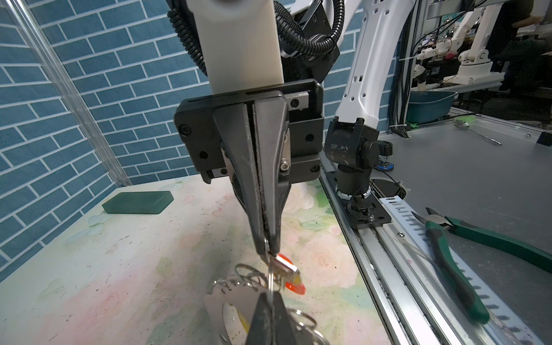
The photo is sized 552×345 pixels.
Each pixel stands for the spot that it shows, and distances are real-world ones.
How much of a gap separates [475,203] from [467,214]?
0.132 feet

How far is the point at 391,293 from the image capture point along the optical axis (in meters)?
0.253

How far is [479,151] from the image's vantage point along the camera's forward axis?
0.481m

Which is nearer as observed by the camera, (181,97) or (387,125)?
(181,97)

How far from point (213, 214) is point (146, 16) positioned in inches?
20.48

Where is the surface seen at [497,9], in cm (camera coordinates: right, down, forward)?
(89.2, -65.6, 76.4)

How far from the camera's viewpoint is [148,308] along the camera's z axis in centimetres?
29.6

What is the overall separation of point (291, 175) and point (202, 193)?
1.521 feet

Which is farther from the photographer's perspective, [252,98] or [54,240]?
[54,240]

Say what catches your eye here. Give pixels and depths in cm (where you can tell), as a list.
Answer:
- dark green block (137, 202): 53.4 cm
- keyring (227, 301)
- yellow key (244, 322)
- red key (293, 287)

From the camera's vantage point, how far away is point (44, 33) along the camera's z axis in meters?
0.534

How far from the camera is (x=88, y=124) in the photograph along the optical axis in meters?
0.637

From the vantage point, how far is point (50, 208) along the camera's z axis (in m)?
0.523

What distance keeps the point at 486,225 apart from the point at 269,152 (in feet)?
1.352

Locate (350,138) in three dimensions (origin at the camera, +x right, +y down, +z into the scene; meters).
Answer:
(0.137, -0.078, 0.324)

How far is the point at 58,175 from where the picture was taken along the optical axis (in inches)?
21.82

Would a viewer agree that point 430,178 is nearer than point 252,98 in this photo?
No

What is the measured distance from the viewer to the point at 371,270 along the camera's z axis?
0.282 metres
